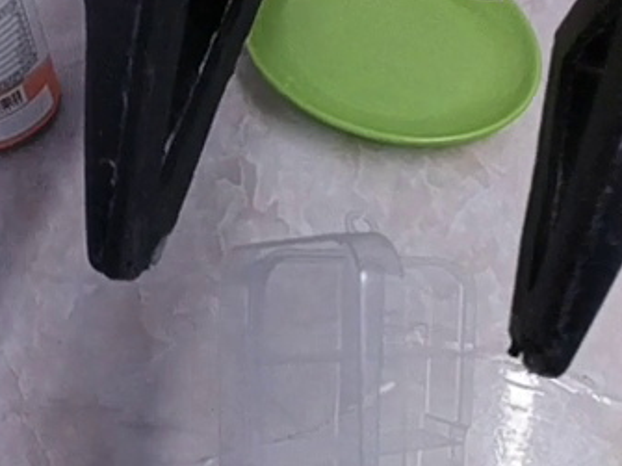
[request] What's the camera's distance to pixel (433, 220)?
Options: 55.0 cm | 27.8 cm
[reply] 27.8 cm
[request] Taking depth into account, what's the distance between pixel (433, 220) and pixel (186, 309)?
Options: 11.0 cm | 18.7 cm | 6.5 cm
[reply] 11.0 cm
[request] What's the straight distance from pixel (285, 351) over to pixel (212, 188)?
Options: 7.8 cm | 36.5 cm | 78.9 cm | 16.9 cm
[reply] 7.8 cm
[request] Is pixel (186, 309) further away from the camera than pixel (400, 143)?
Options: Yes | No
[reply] No
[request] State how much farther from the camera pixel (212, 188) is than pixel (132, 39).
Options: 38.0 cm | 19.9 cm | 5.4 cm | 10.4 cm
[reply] 19.9 cm
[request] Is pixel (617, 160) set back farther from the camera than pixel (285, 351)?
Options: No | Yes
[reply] No
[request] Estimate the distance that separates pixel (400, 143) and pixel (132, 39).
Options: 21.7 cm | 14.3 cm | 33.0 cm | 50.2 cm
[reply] 21.7 cm
